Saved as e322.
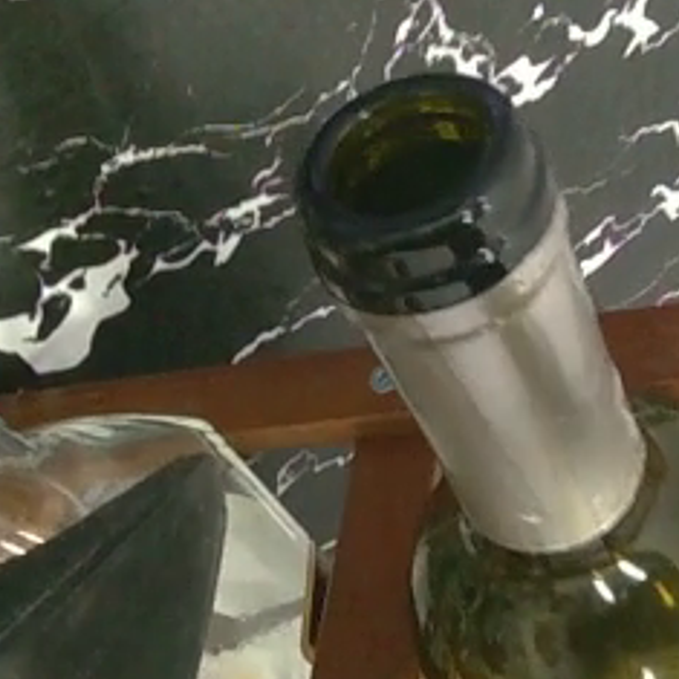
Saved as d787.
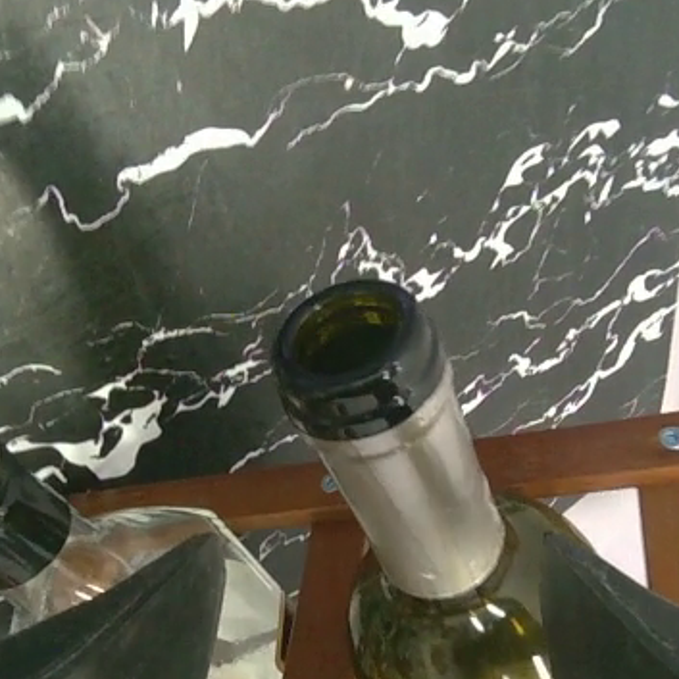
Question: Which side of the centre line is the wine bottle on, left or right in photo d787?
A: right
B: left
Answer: A

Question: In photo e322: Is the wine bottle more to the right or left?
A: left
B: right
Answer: B

